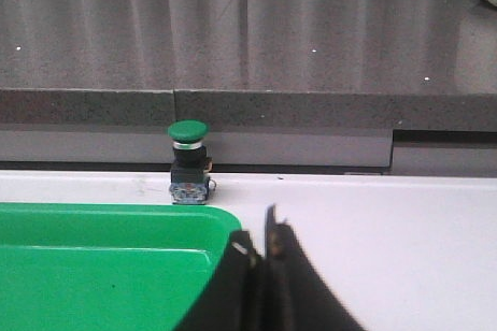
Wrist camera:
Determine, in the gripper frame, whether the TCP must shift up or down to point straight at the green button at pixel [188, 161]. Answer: down
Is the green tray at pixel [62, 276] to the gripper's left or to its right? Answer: left
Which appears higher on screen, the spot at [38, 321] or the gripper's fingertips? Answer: the gripper's fingertips
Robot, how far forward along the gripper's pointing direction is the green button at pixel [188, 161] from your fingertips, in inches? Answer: 13.9
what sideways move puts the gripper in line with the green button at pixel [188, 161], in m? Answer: left 0.065
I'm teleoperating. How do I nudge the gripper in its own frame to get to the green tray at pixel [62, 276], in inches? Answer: left 5.9 / down 7.1 / forward 9.5
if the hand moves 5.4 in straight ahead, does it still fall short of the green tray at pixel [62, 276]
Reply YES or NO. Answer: YES
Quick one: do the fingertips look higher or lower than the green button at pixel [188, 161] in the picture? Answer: lower
